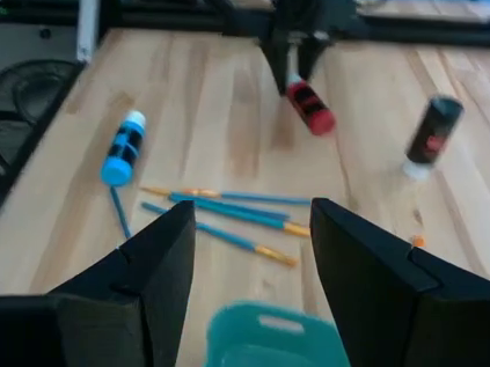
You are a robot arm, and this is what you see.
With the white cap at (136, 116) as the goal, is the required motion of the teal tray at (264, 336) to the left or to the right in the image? left
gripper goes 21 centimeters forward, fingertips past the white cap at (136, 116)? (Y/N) N
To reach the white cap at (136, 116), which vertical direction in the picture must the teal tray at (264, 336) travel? up
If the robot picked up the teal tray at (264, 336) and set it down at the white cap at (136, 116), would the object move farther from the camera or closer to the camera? farther
